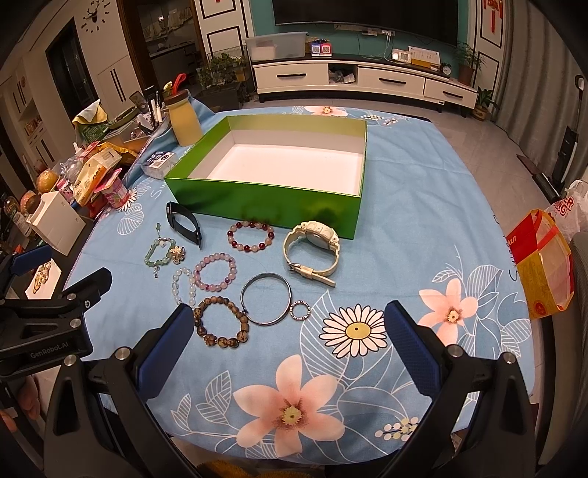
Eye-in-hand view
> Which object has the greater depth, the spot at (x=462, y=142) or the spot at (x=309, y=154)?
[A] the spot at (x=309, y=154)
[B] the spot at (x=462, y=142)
[B]
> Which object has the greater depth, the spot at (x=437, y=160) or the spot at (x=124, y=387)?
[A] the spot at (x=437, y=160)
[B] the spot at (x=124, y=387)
[A]
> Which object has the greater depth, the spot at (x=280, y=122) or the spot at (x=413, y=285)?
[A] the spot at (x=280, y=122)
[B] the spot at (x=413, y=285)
[A]
